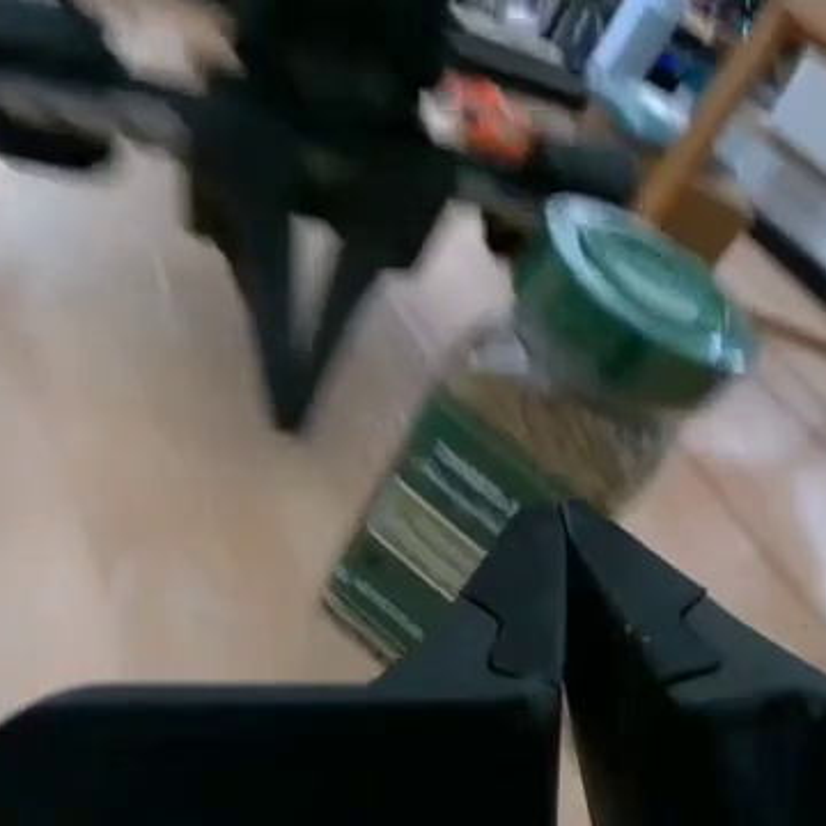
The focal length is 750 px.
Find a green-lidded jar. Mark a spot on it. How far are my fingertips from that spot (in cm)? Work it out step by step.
Where the fingertips would meet: pixel (563, 540), depth: about 10.9 cm
Green-lidded jar: pixel (565, 393), depth: about 12.3 cm
Forward = object depth - fingertip depth = 12.3 - 10.9 = 1.4 cm
Right of the fingertips: about 0.2 cm
Down from the fingertips: about -2.2 cm
Straight-line distance = sqrt(forward^2 + right^2 + down^2) = sqrt(1.4^2 + 0.2^2 + (-2.2)^2) = 2.6 cm
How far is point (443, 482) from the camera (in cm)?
13.9
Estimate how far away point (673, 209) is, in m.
0.440
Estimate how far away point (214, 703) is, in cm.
3.5
